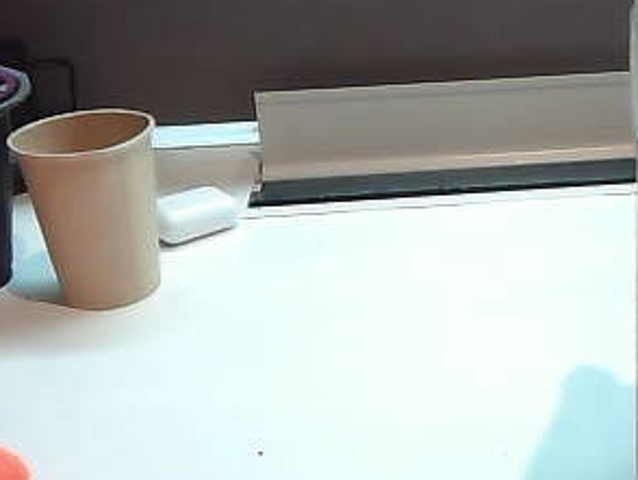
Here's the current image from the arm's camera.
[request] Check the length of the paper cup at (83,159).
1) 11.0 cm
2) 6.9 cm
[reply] 1
